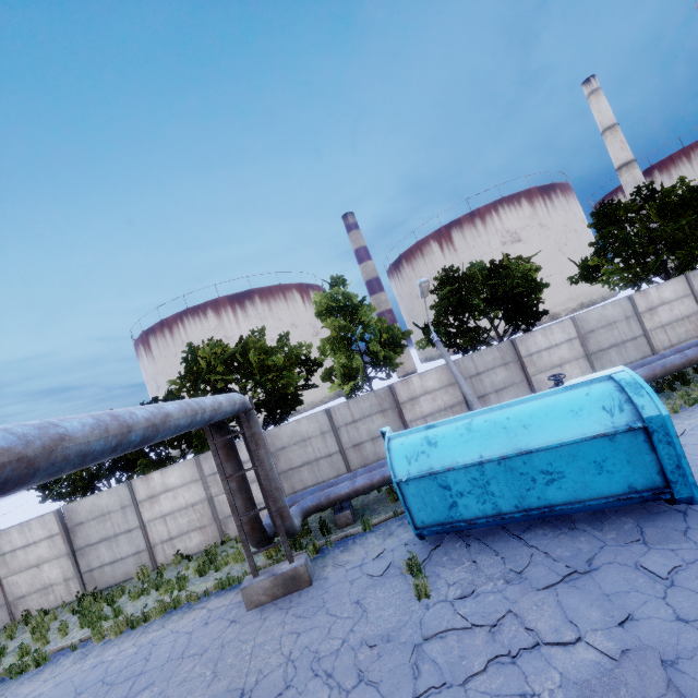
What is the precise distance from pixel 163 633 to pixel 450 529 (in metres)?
8.16

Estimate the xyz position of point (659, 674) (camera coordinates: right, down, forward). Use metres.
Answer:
(3.70, 3.88, 4.16)

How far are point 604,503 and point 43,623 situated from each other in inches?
689

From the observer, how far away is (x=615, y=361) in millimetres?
15516

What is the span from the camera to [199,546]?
14.3m

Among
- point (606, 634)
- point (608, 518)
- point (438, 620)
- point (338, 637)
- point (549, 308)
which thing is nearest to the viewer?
point (606, 634)

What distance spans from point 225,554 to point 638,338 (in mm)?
19263

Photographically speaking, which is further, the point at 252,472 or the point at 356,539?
the point at 252,472

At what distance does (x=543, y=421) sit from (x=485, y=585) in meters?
3.45

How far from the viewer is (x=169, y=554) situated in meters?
14.3

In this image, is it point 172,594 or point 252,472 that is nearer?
point 172,594

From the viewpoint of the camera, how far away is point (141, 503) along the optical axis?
47.2 feet

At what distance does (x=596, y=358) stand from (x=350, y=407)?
11116mm

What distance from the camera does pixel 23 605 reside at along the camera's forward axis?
547 inches

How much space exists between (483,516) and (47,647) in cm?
1404

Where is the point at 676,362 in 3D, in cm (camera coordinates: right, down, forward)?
(1172, 49, 1248)

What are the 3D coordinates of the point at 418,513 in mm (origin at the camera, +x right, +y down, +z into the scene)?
(1663, 3943, 8383)

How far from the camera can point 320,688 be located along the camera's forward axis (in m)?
5.85

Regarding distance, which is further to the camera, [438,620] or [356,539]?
[356,539]

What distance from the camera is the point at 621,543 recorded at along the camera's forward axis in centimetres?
659

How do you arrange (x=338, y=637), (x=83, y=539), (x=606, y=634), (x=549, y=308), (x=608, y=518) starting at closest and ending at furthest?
(x=606, y=634) → (x=338, y=637) → (x=608, y=518) → (x=83, y=539) → (x=549, y=308)

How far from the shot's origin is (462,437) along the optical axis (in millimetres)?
8141

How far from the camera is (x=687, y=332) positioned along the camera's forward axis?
15.7 m
